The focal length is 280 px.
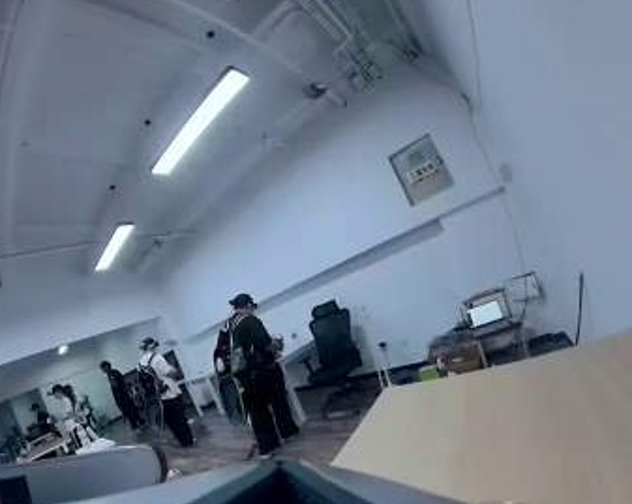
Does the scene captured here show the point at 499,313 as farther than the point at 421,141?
No

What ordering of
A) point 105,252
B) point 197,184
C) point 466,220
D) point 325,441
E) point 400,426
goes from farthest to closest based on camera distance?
point 197,184
point 105,252
point 466,220
point 325,441
point 400,426

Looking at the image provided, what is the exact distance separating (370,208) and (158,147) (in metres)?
2.32

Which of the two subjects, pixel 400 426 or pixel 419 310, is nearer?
pixel 400 426

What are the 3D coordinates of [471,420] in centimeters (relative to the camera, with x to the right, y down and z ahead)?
(38.3, 37.1, 55.4)

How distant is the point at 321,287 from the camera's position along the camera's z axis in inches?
136.91

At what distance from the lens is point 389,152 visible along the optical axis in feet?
9.61

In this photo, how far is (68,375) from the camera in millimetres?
3736

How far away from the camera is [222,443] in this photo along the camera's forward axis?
265.1 cm

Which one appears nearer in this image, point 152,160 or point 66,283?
point 152,160

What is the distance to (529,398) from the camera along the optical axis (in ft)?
1.76

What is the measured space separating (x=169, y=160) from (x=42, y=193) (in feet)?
5.47

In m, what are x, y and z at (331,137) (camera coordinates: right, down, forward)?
(0.178, -1.276, 3.221)

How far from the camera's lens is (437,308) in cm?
278.5

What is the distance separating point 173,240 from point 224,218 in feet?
4.52

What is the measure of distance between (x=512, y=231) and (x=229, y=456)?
3.51 meters

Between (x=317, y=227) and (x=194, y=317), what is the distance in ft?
9.51

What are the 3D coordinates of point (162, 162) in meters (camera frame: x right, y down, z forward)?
(-1.288, -0.836, 2.284)

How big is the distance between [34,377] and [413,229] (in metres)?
6.64

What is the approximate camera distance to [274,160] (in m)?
3.58

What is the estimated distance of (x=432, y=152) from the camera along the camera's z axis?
8.936 ft

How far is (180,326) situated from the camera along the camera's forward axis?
485.6 cm

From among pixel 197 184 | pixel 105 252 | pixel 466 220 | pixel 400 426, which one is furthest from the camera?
pixel 197 184
